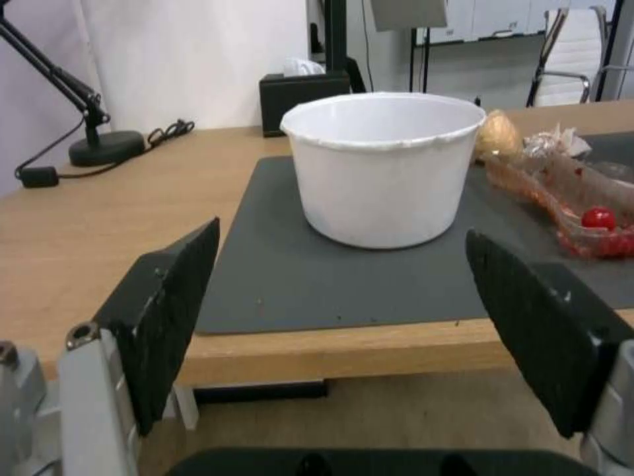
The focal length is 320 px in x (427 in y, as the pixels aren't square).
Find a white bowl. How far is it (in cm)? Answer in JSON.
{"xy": [382, 159], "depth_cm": 28.4}
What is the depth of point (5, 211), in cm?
48.7
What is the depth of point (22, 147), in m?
0.816
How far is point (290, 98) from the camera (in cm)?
70.9
